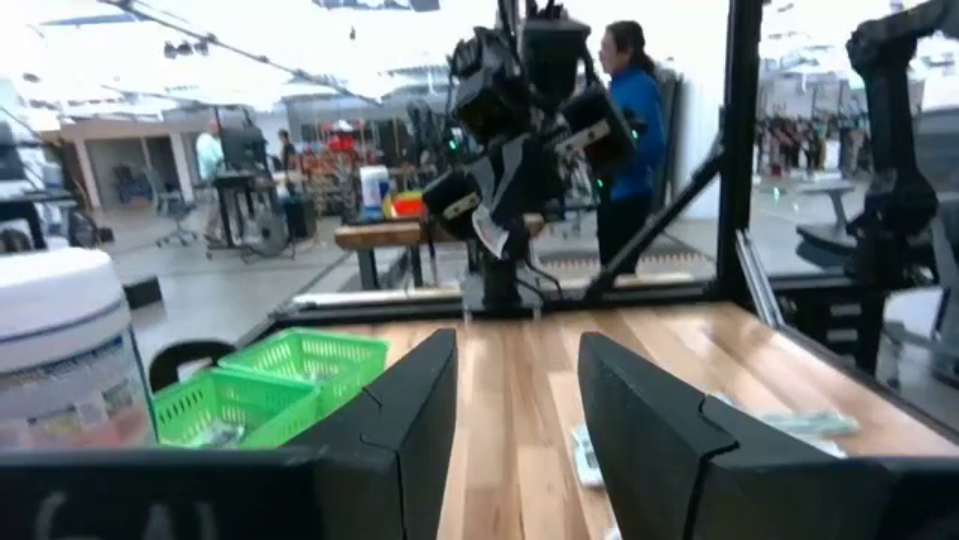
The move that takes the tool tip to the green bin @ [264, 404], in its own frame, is 228mm to the left, 230mm down and 312mm forward.
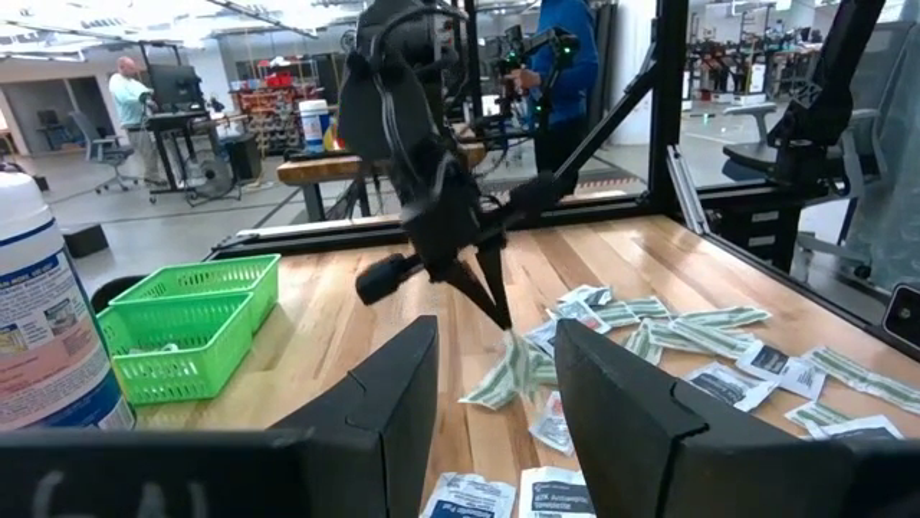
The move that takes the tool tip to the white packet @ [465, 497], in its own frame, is 9mm to the left, 182mm down and 128mm forward.
